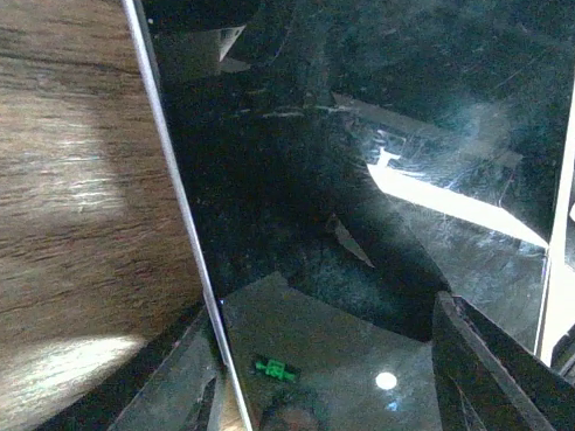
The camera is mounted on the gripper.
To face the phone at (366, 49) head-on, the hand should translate 0.6 cm right and 5.5 cm up.
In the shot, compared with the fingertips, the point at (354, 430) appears lower.
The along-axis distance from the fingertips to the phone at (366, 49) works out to 0.8 cm.
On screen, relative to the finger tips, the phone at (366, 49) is higher.
